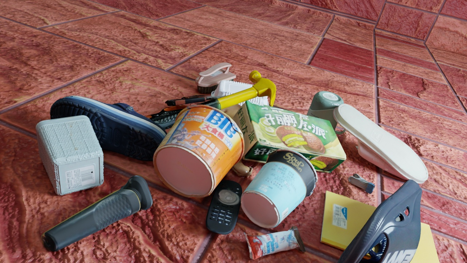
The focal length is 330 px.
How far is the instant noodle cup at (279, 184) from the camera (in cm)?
60.1
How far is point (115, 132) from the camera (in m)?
0.633
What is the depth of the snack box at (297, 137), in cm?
72.5
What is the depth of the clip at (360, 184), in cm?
73.4
